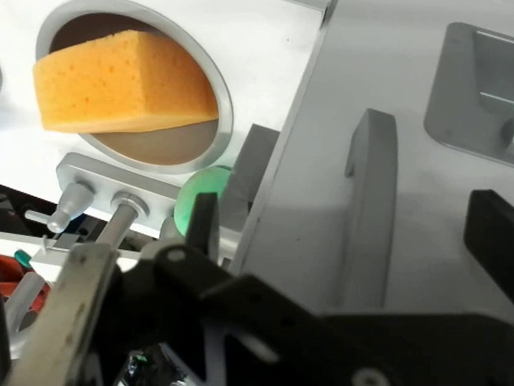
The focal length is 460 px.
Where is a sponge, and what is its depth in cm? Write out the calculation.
Location: (122, 83)
Edges: (36, 95), (202, 71)
Size in pixels = sqrt((202 - 36)**2 + (95 - 71)**2) = 168 px
Real size ~ 11.7 cm
Depth = focal length * real size / size in pixels = 460 * 11.7 / 168 = 32.0 cm
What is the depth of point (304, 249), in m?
0.160
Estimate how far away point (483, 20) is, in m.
0.303
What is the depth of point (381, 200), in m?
0.149
